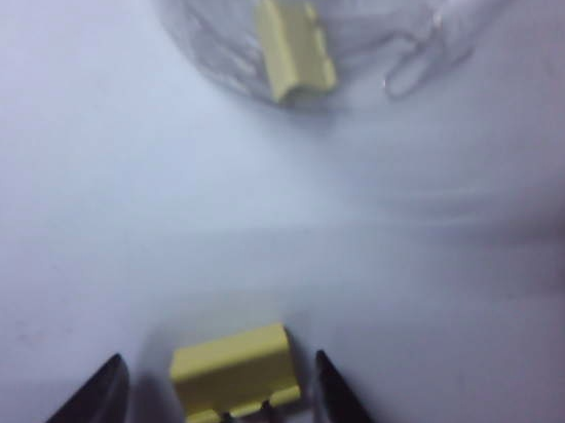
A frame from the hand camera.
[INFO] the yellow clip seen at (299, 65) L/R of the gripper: right
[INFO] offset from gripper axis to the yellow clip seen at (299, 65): 16 mm to the right, then 45 mm up
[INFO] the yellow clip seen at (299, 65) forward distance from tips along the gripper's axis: 51 mm
